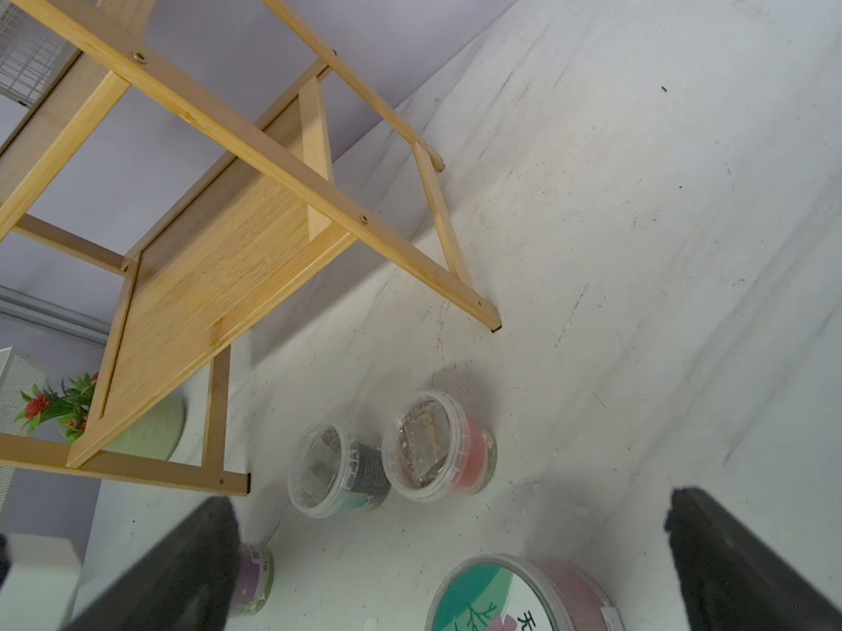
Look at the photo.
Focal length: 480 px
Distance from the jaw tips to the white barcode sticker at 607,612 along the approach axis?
96 millimeters
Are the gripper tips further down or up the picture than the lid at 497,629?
up
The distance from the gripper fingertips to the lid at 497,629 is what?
195 millimeters
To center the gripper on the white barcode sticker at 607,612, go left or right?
right
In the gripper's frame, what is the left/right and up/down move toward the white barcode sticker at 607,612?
right by 89 millimeters; down by 210 millimeters
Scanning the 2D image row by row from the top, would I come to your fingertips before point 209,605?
yes
